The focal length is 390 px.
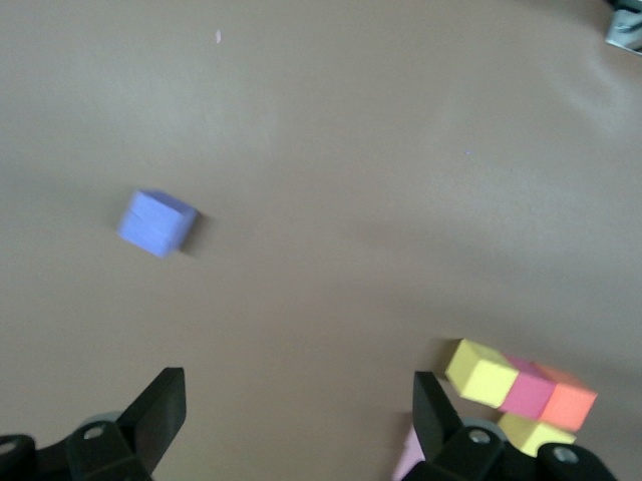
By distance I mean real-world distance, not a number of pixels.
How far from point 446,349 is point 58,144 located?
0.609 meters

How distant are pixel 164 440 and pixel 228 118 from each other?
0.445 meters

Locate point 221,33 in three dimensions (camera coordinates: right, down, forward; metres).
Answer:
(-0.129, -0.266, 0.485)

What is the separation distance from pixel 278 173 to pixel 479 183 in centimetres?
27.5

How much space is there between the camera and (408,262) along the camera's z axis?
1.803ft

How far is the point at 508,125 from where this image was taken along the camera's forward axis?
1.691 ft

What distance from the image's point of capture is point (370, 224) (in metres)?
0.537

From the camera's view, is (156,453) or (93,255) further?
(93,255)

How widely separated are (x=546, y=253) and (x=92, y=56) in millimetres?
662

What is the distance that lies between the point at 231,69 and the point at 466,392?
0.523 m

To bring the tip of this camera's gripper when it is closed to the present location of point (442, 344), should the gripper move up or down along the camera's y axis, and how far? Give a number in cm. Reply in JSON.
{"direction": "down", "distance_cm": 8.6}

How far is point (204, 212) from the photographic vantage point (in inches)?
20.81

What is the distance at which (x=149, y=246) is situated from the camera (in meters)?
0.476

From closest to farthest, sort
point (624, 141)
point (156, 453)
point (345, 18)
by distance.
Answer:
point (156, 453) < point (345, 18) < point (624, 141)

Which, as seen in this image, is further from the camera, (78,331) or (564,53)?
(78,331)

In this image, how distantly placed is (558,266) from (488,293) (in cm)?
10.7

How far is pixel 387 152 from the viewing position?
1.702 feet

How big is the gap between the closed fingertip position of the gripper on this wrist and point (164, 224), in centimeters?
37.0

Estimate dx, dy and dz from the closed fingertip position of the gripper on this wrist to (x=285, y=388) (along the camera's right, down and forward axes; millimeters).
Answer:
(-48, 154, 419)

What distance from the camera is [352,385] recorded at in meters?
0.585

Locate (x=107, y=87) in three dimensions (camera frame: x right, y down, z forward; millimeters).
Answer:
(-277, -202, 494)

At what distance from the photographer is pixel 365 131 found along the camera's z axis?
513 millimetres

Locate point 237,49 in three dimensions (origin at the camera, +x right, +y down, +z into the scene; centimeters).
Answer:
(-11.0, -24.8, 48.9)

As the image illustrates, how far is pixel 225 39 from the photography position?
19.16 inches

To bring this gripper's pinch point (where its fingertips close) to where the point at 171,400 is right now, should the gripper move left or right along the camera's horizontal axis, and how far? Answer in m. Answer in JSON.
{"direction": "left", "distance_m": 0.044}

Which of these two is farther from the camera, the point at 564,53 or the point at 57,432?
the point at 57,432

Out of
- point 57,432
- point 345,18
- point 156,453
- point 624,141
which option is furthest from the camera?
point 57,432
